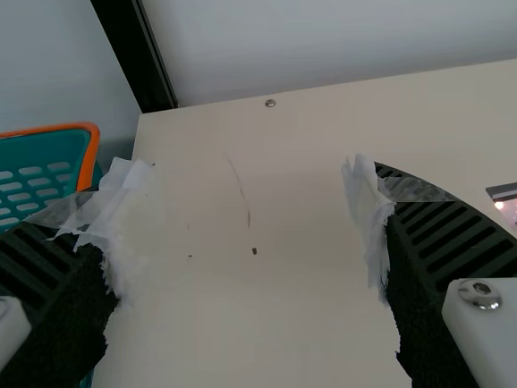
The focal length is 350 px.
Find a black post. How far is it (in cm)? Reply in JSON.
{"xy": [131, 39], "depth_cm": 37.2}
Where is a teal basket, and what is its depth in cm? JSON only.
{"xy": [38, 177], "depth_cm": 39.1}
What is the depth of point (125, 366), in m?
0.26
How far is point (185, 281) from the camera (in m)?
0.30
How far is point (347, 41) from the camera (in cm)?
46.6
